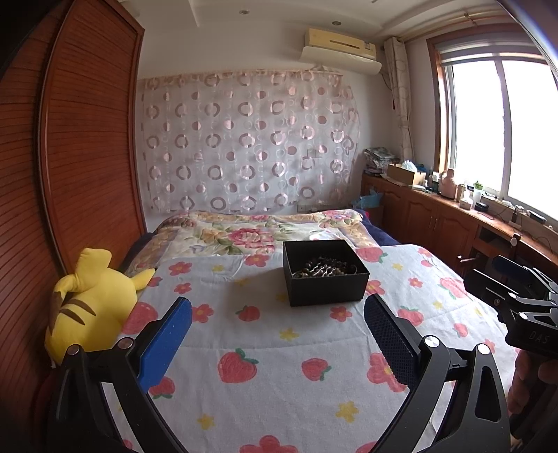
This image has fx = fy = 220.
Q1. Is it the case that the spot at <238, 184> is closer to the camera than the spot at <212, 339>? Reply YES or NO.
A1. NO.

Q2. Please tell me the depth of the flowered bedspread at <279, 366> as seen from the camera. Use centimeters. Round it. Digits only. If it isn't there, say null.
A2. 23

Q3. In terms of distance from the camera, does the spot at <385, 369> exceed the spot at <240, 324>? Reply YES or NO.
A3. NO.

